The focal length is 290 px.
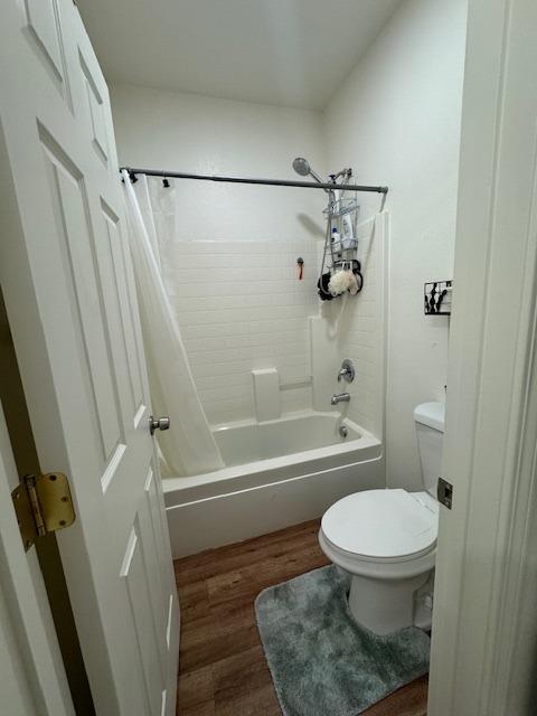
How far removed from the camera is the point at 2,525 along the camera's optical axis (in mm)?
299

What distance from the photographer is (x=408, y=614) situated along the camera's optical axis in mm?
1167

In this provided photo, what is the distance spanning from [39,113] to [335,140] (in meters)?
2.14

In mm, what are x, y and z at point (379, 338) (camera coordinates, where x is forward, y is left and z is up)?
(1760, -665, 117)

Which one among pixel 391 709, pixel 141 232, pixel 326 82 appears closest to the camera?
pixel 391 709

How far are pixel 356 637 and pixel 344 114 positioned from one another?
2.75m

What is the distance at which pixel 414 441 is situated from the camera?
5.30 ft

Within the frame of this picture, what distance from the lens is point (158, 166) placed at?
1.90 meters

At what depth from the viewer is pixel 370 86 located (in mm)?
1627

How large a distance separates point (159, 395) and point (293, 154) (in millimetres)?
1909

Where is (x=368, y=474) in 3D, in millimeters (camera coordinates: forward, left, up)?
(1827, -621, -725)

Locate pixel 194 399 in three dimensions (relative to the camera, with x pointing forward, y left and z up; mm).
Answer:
(1643, 415, -234)

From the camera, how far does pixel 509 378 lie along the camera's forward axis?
47 cm

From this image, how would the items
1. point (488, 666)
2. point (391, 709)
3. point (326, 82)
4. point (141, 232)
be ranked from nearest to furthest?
point (488, 666) < point (391, 709) < point (141, 232) < point (326, 82)

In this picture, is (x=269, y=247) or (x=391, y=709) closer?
(x=391, y=709)

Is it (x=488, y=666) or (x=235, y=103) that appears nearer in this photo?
(x=488, y=666)

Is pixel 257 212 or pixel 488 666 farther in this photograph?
pixel 257 212

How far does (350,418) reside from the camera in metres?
2.17

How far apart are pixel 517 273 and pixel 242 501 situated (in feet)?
5.14

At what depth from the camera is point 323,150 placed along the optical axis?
2.17 m

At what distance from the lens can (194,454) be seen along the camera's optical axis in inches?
65.1

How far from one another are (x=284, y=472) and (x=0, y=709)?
146 centimetres

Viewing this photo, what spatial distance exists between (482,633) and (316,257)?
2179 mm
